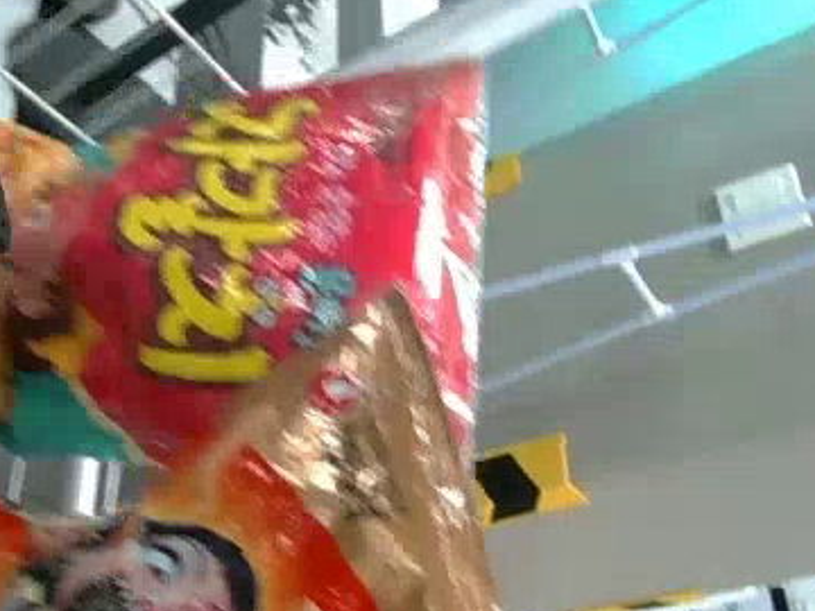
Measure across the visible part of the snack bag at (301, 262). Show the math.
Physical size ~ 15.2 cm
Edges: (15, 271), (476, 257)
Apparent size = sqrt((476 - 15)**2 + (271 - 257)**2) = 461 px
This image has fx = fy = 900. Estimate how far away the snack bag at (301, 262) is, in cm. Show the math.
Depth = focal length * physical size / apparent size = 900 * 15.2 / 461 = 29.7 cm
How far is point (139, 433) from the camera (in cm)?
29.7
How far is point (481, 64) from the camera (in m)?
0.34
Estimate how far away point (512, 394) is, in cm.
149.4
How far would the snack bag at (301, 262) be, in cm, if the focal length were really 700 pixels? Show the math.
Depth = focal length * physical size / apparent size = 700 * 15.2 / 461 = 23.1 cm
